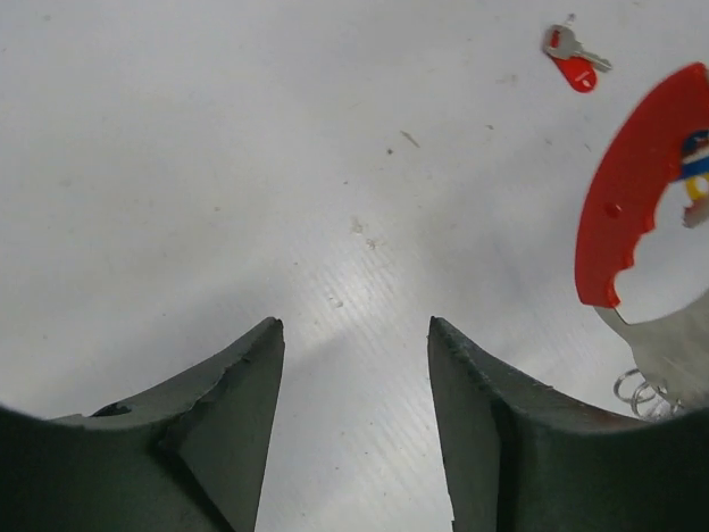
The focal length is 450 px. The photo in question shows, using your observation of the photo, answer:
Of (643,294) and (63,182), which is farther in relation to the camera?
(643,294)

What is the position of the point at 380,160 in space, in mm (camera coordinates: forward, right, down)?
(278, 16, -65)

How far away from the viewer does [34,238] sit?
0.779ft

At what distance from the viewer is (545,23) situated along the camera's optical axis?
314 millimetres

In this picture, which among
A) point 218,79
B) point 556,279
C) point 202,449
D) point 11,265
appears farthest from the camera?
point 556,279

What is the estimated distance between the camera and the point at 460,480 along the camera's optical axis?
10.3 cm

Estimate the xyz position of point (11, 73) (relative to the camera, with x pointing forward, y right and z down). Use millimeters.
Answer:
(247, -190, -107)

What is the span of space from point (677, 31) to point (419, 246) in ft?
0.886

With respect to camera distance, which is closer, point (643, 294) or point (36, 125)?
point (36, 125)

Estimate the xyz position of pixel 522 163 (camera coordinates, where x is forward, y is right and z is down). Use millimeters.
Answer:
(295, 111, -68)

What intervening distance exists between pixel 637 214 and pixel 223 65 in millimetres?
236

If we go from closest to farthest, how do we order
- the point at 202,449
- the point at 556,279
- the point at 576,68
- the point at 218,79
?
the point at 202,449 → the point at 218,79 → the point at 556,279 → the point at 576,68

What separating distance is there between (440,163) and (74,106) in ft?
0.712

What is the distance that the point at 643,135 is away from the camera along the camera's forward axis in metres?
0.148

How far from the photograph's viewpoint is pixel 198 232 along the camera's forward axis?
25.3cm

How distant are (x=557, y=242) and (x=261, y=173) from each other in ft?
0.638

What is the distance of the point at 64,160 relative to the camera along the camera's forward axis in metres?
0.245

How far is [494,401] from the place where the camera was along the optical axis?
7.9 cm

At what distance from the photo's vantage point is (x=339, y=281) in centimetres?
26.3

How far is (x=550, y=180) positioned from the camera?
297 millimetres

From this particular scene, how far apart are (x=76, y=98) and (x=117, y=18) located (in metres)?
0.055

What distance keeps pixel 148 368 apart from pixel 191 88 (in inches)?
6.42
